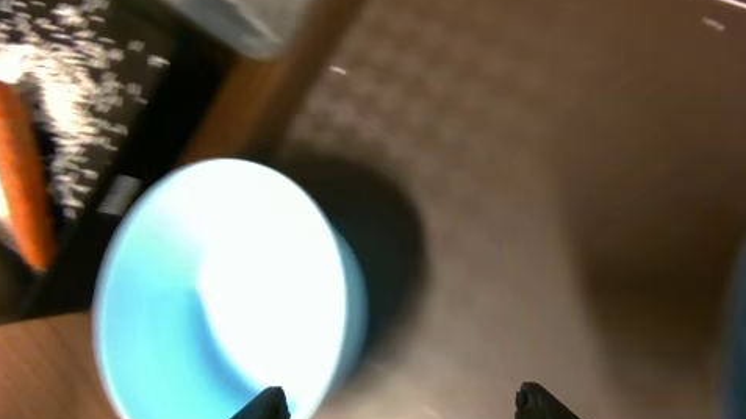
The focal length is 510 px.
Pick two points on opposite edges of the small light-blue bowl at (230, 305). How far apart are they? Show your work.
Real size ≈ 11.7 cm
Opposite edges: (95, 334), (358, 271)
Size in pixels = √((358 - 95)² + (334 - 271)²) = 270 px
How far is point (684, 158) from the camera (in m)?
0.189
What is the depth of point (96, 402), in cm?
27.6
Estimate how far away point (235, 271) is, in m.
0.248
